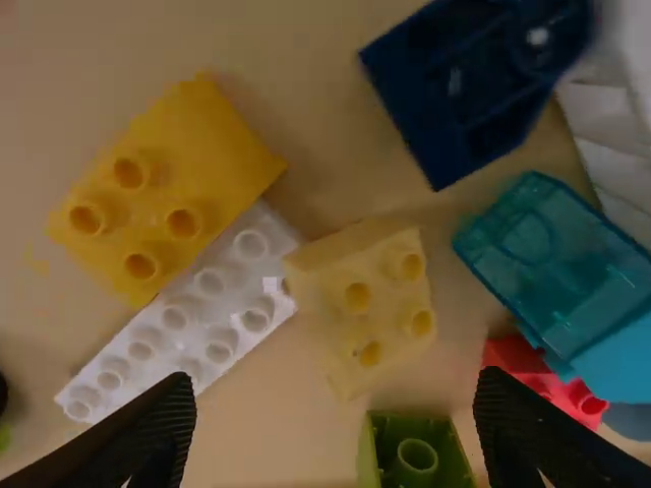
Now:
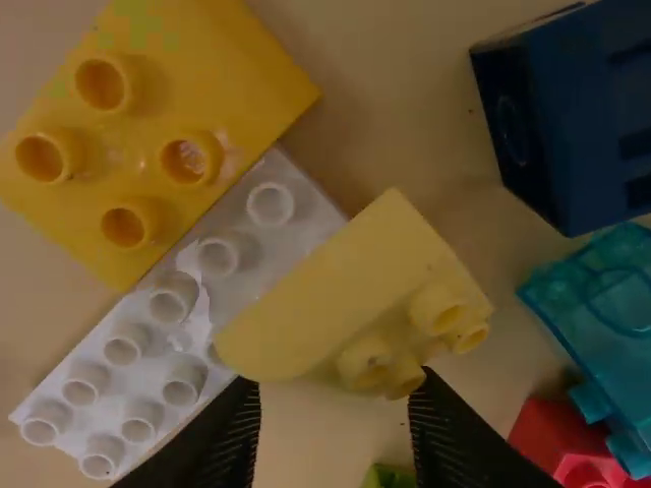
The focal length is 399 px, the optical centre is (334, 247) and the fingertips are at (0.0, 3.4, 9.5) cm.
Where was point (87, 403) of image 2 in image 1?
[115, 388]
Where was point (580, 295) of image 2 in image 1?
[492, 240]
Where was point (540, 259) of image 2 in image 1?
[464, 217]
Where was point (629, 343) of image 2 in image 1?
[532, 270]
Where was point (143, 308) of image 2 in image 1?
[157, 319]
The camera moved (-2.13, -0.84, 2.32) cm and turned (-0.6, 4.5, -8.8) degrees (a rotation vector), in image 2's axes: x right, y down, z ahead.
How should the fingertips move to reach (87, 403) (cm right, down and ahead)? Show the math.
Match in image 1: (115, 388)
Lens distortion: small
With the camera's turn undone = (115, 388) rotated by (0.6, -4.5, 8.8) degrees = (53, 351)
Parallax in y = 351 - 403 = -52 px
Pixels from centre = 351 - 247 = 104 px
Depth = (focal length × move down - pixels from centre × move ahead) / parallax = (399 × (-0.84) - 104 × 2.32) / (-52) = (-335.16 - 241.28) / (-52) = -576.44 / (-52) = 11.1 cm
Right of the camera = (x - centre x) × depth / focal length = (87 - 334) × 11.1 / 399 = -6.9 cm
Down from the camera = (y - centre y) × depth / focal length = (403 - 247) × 11.1 / 399 = 4.3 cm
Offset = (right, down, depth) - fingertips = (-6.9, 4.3, 11.1) - (0.0, 3.4, 9.5) = (-6.9, 0.9, 1.6) cm
Between the fingers? no
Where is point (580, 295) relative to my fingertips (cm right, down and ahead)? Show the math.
Match in image 1: (492, 240)
Lens distortion: small
With the camera's turn undone = (492, 240) rotated by (0.6, -4.5, 8.8) degrees = (456, 257)
Parallax in x = 456 - 580 = -124 px
Pixels from centre = 456 - 334 = 122 px
Depth = (focal length × move right - pixels from centre × move ahead) / parallax = (399 × (-2.13) - 122 × 2.32) / (-124) = (-849.87 - 283.04) / (-124) = -1132.91 / (-124) = 9.1 cm
Right of the camera = (x - centre x) × depth / focal length = (580 - 334) × 9.1 / 399 = 5.6 cm
Down from the camera = (y - centre y) × depth / focal length = (295 - 247) × 9.1 / 399 = 1.1 cm
Offset = (right, down, depth) - fingertips = (5.6, 1.1, 9.1) - (0.0, 3.4, 9.5) = (5.6, -2.3, -0.4) cm
Between the fingers? no
